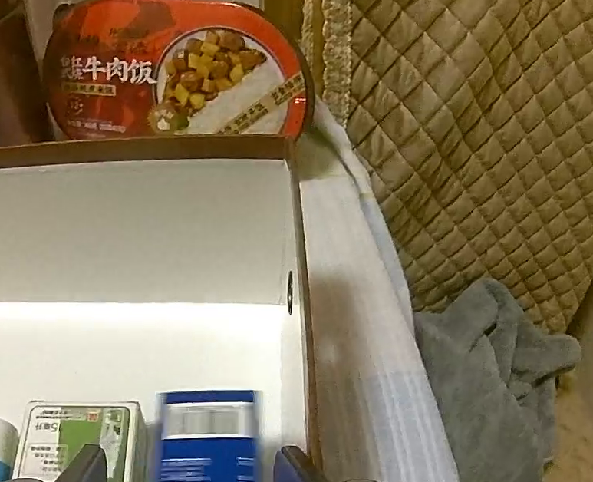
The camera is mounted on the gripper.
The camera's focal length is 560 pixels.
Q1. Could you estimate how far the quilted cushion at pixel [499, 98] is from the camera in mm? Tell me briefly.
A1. Around 518 mm.

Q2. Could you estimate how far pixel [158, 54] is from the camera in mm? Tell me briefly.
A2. Around 381 mm.

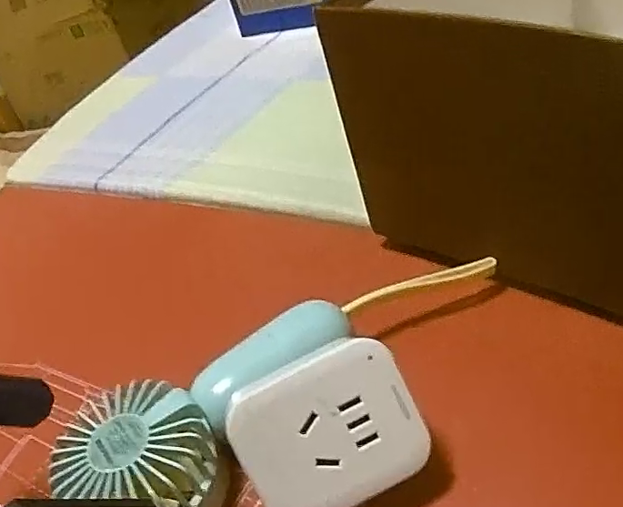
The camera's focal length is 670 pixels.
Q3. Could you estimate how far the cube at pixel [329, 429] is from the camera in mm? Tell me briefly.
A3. Around 202 mm.

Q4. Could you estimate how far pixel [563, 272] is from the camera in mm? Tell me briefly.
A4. Around 254 mm.

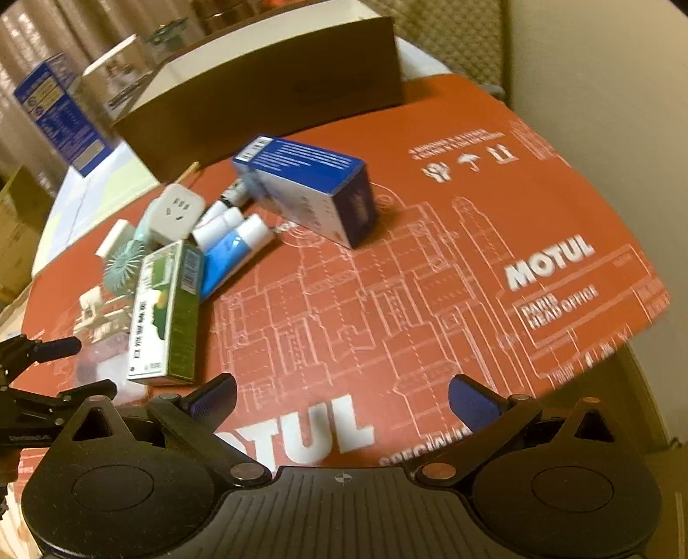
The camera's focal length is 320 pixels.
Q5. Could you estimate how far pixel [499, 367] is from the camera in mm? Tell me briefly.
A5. Around 187 mm.

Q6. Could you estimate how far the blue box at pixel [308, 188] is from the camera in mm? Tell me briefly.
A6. Around 214 mm.

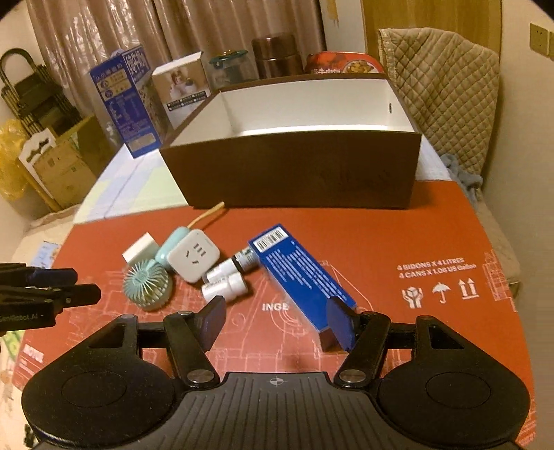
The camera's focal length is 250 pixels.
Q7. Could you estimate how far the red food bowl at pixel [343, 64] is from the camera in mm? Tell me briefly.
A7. Around 497 mm.

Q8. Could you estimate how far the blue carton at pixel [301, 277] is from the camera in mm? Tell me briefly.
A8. Around 217 mm.

